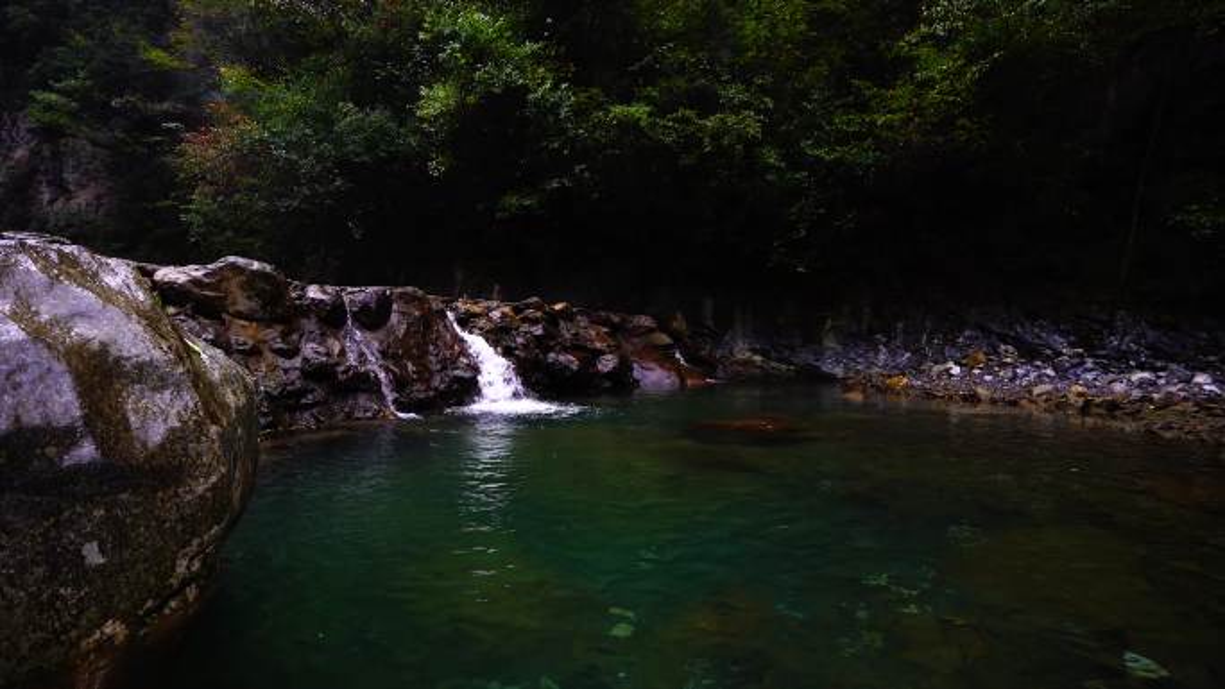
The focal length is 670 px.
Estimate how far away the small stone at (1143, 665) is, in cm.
283.8
